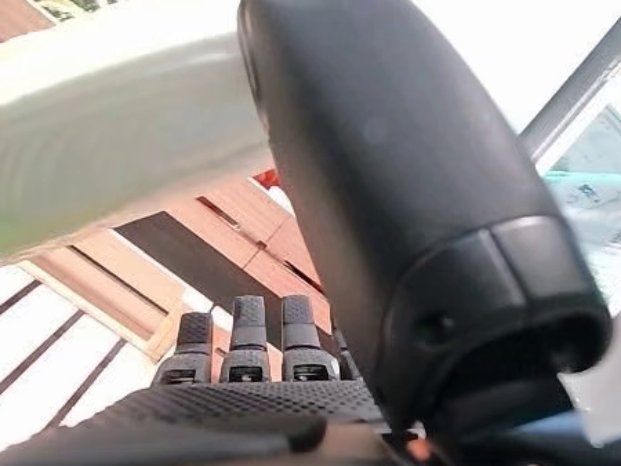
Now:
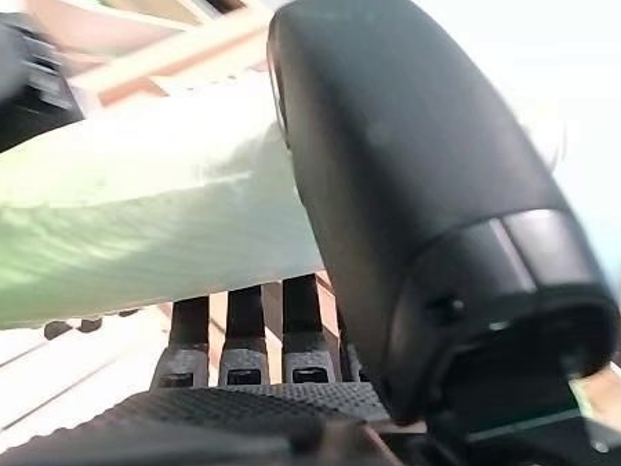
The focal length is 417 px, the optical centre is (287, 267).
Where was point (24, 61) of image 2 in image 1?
out of view
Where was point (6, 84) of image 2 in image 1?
out of view
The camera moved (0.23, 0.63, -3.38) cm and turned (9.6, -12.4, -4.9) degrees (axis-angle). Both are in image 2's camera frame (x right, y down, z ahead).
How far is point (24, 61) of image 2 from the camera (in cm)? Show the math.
Same point in image 1: out of view, so can't triangulate
Estimated depth ≈ 25.0 cm
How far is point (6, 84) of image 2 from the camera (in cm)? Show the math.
Same point in image 1: out of view, so can't triangulate
Estimated depth ≈ 24.1 cm
